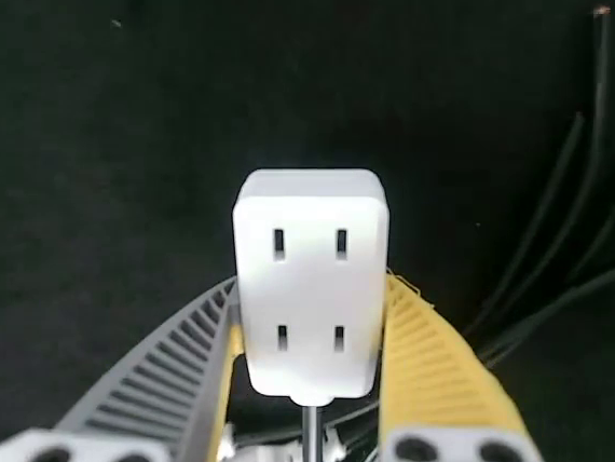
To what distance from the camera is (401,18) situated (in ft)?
0.381

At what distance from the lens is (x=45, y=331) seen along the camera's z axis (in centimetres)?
14.7

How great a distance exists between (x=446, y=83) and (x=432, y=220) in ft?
0.111

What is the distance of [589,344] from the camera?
0.130m

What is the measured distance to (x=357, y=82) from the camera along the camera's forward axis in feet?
0.396

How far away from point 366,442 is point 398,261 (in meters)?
0.053

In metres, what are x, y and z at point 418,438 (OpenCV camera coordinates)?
(0.017, 0.032, 0.077)

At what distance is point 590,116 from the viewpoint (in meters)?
0.117

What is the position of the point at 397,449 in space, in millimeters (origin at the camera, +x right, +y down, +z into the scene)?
(13, 33, 76)

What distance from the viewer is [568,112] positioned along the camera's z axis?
117 mm

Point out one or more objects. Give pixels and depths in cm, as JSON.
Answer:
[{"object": "white outlet socket", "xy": [311, 221], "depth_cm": 9.4}]

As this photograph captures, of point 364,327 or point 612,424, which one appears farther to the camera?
point 612,424

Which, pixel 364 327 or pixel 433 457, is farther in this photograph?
pixel 364 327

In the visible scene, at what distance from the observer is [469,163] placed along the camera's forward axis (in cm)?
12.2

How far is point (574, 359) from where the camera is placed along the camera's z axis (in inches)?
5.18

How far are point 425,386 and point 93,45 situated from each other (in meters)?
0.114

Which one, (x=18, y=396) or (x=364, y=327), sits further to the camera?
(x=18, y=396)

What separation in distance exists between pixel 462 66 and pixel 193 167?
0.072 metres
